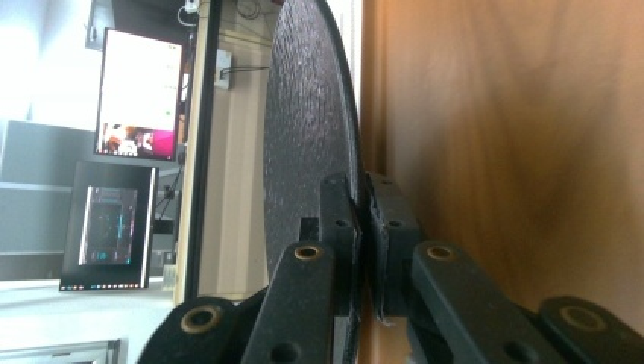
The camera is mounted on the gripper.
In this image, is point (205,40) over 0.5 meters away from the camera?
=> Yes.
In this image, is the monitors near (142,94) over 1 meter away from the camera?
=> Yes.
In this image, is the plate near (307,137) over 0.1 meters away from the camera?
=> Yes.
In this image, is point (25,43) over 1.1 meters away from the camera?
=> Yes.
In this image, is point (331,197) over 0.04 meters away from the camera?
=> Yes.
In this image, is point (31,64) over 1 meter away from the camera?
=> Yes.
